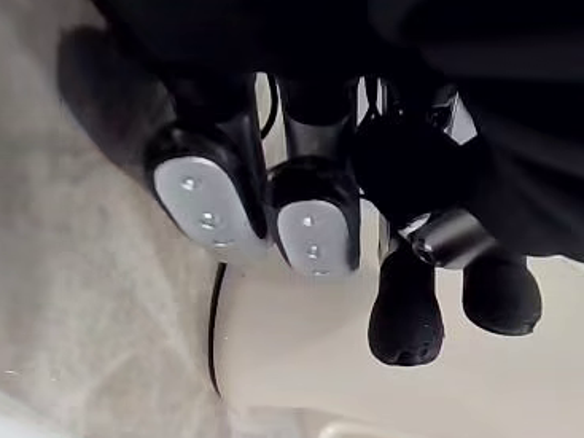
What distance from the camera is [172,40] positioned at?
0.258 ft

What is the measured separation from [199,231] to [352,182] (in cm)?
3.4

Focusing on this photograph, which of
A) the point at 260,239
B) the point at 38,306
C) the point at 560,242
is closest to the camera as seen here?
the point at 560,242

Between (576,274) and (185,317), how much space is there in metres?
0.10

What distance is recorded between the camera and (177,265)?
12.0 cm

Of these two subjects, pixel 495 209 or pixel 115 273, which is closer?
pixel 495 209

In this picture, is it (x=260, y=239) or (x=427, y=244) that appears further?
(x=260, y=239)

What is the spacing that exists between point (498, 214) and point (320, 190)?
33 mm

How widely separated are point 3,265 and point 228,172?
0.121ft

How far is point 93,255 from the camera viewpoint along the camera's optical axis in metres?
0.10

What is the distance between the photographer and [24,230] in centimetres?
8.2

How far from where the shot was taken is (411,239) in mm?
92

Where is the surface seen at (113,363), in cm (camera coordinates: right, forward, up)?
(-3.8, 10.8, -3.1)

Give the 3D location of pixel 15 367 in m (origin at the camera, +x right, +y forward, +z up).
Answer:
(-0.045, 0.087, -0.025)

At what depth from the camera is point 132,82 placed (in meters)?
0.10

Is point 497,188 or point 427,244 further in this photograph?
point 427,244

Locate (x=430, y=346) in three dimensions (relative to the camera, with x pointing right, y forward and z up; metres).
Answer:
(0.027, 0.092, -0.026)

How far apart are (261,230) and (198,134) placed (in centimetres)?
2.6

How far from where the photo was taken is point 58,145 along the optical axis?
8.4 cm

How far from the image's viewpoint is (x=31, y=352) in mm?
89

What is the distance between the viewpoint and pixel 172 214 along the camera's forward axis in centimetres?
10.2

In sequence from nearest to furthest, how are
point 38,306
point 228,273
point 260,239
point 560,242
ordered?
point 560,242, point 38,306, point 260,239, point 228,273
